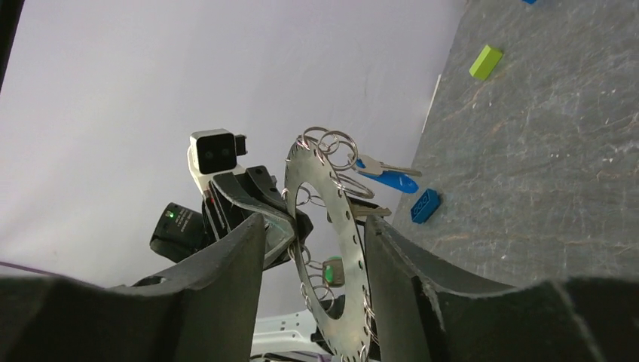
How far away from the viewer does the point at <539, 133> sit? About 399 mm.
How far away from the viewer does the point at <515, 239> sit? About 384 mm.
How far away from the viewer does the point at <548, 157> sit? About 374 mm.
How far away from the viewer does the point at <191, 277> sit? About 77 mm.
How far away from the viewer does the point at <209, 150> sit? About 338 mm.
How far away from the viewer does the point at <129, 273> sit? About 791 mm.
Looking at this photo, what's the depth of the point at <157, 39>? About 740 mm.
